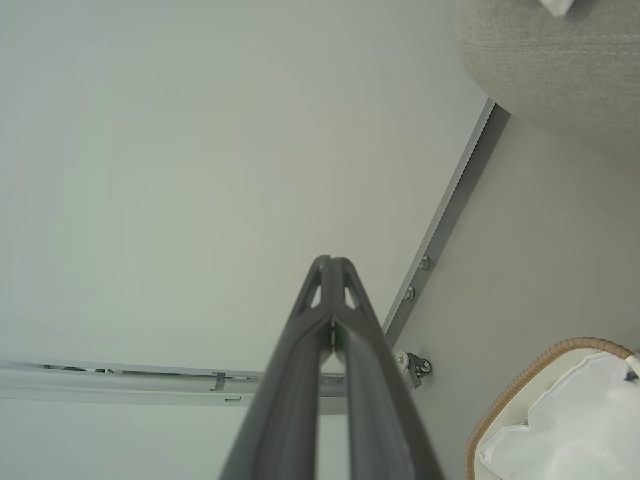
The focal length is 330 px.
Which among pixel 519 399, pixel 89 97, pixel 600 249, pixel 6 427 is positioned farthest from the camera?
pixel 6 427

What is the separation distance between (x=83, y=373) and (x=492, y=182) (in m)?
1.02

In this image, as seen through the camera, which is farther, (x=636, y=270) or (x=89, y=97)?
(x=89, y=97)

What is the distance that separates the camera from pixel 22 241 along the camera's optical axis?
0.61m

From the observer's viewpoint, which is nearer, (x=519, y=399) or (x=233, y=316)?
(x=519, y=399)

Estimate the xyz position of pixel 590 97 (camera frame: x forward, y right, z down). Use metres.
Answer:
(0.197, 0.169, -0.090)

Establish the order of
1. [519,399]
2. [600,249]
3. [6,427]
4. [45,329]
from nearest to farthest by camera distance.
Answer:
[519,399] → [600,249] → [6,427] → [45,329]

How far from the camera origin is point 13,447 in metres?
0.59

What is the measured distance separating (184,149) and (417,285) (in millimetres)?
655

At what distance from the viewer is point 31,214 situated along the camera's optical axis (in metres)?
0.59

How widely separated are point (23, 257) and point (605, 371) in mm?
945

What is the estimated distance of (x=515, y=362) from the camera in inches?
21.87

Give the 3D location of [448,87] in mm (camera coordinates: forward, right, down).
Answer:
(585, 233, -276)

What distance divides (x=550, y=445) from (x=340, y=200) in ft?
1.64

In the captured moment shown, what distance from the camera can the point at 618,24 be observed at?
0.505ft

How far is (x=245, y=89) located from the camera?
54.6cm

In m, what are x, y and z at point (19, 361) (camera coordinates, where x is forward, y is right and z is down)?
(0.750, -0.715, 0.290)

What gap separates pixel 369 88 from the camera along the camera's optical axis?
1.868 ft

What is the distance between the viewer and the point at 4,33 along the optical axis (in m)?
0.45

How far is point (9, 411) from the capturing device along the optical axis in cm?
63.4

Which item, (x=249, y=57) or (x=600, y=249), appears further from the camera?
(x=249, y=57)

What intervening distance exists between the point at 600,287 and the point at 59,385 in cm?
104.4

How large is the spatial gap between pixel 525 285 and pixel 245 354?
2.168ft
